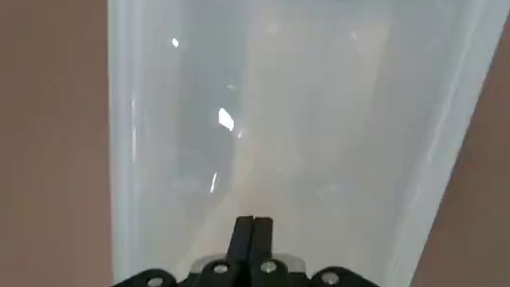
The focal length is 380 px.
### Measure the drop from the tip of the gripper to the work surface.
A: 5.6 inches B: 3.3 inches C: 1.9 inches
A

